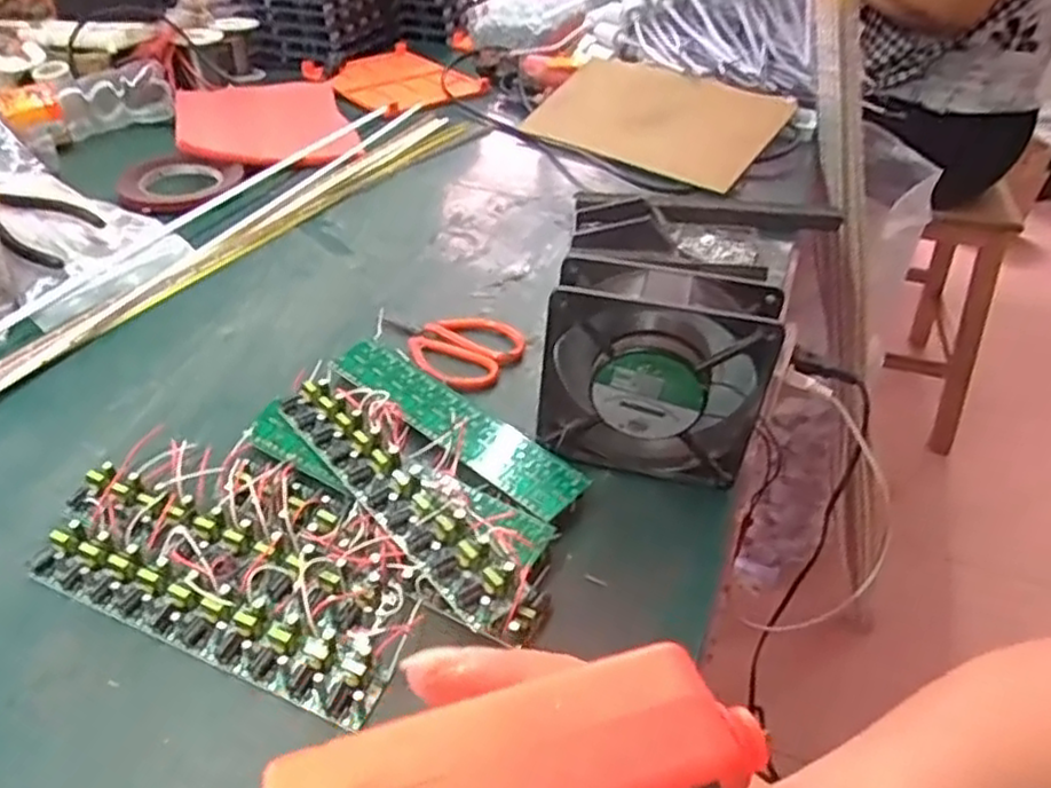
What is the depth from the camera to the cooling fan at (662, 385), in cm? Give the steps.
Edges: (544, 337), (773, 377)
True size across the line of sight ≈ 13.6 cm
Size in pixels = √((773 − 544)² + (377 − 337)²) = 232 px
Focal length ≈ 780 px
Depth = focal length × true size / size in pixels = 780 × 13.6 / 232 = 45.7 cm
